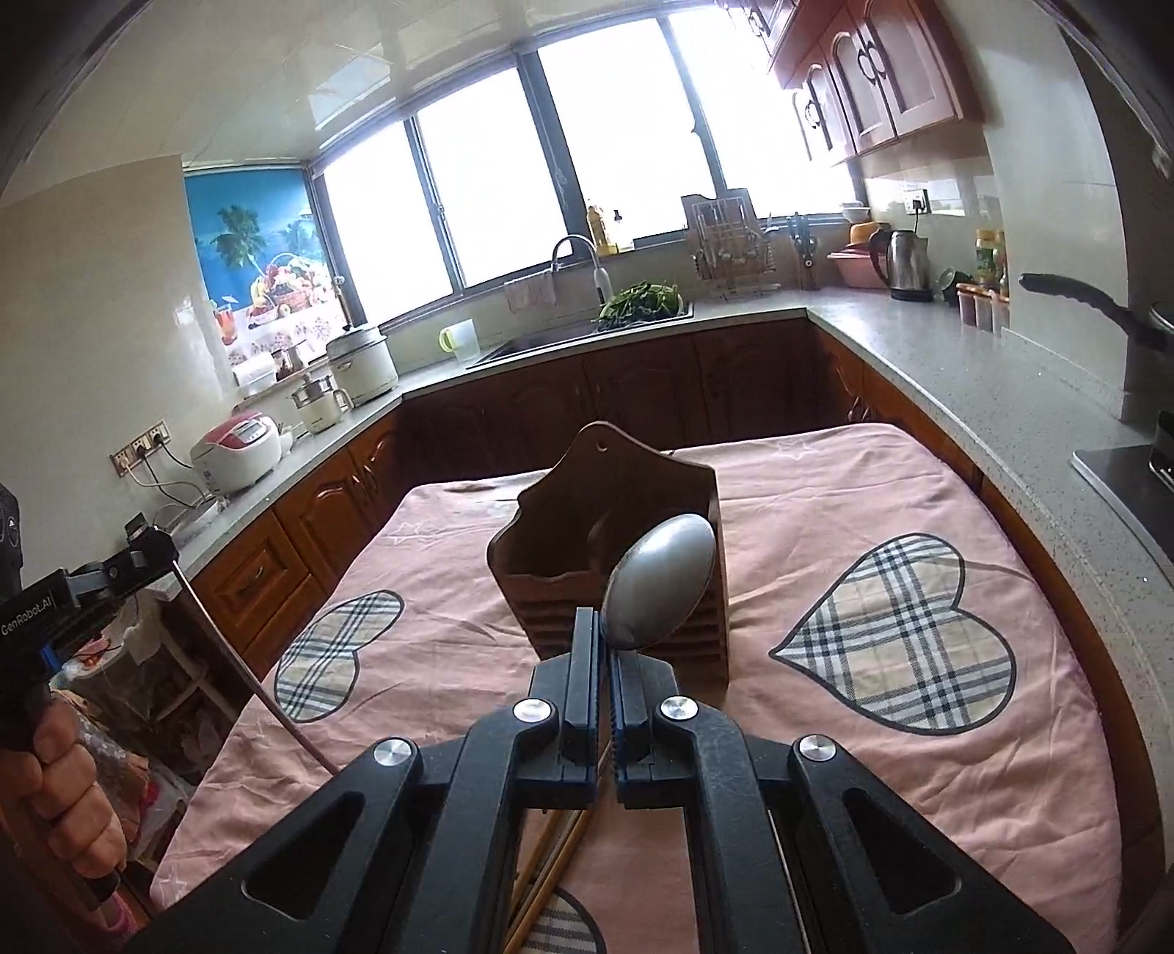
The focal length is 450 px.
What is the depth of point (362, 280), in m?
2.075
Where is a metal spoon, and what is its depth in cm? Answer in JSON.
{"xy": [658, 584], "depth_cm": 9.9}
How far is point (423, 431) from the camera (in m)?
1.624
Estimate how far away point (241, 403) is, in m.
1.350
